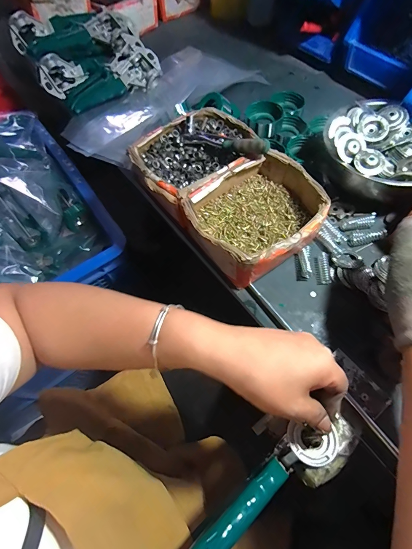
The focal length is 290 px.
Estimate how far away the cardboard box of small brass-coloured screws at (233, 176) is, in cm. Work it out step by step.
Endpoints: (201, 249), (308, 174)
True size ≈ 18.2 cm
Size in pixels = √((308 − 201)² + (249 − 174)²) = 131 px
Distance from the camera = focal length × true size ÷ size in pixels = 290 × 18.2 ÷ 131 = 40.3 cm
